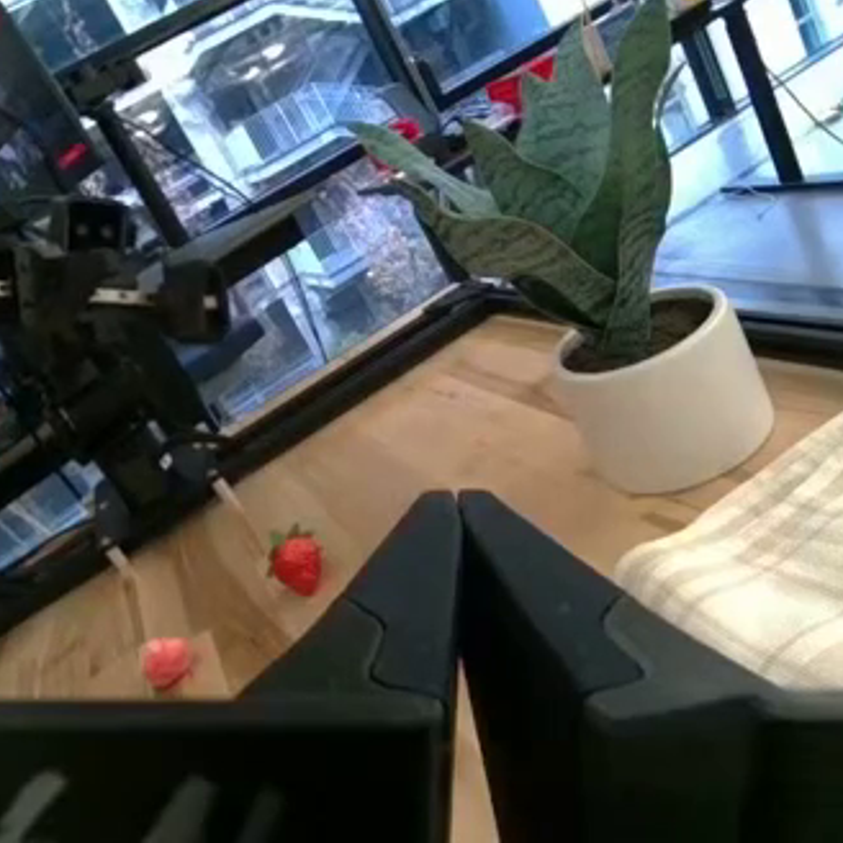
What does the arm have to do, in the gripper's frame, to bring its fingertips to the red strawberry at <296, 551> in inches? Left 2.6 inches, then down 8.8 inches, then forward 14.0 inches.
